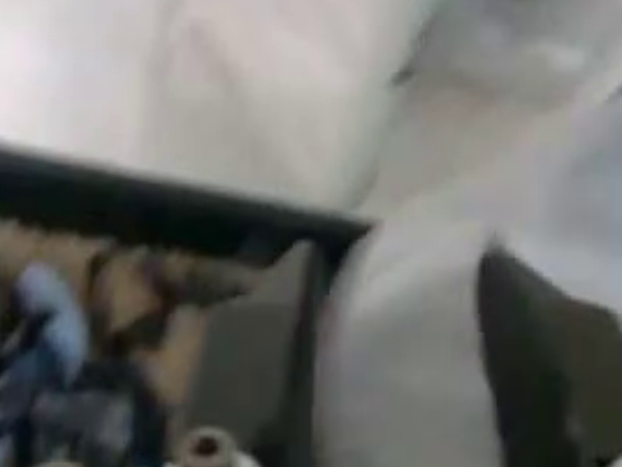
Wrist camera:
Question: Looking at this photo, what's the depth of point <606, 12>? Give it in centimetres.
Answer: The depth is 41.4 cm.

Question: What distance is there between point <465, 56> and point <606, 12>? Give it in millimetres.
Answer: The distance is about 80 mm.

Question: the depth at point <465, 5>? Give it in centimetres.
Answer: Close to 39.4 cm.

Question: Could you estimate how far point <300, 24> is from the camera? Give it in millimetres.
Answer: Somewhere near 286 mm.

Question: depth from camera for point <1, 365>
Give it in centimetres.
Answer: About 43.7 cm from the camera.

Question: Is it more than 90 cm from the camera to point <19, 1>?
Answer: no

